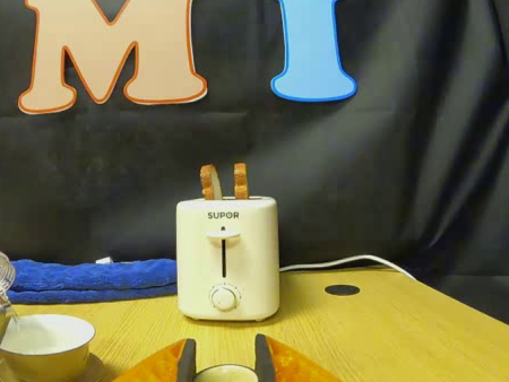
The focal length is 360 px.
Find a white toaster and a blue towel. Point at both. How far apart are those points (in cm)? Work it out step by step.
White toaster: pixel (225, 226), depth ≈ 42.0 cm
Blue towel: pixel (50, 283), depth ≈ 49.1 cm
Gap across the image ≈ 29.4 cm
Depth gap = 49.1 − 42.0 = 7.1 cm
Distance = √(gap across the image² + depth gap²) = √(29.4² + 7.1²) = 30.2 cm
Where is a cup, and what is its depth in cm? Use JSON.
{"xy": [50, 337], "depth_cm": 24.7}
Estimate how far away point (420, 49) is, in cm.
61.2
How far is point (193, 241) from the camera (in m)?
0.435
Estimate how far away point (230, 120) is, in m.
0.681
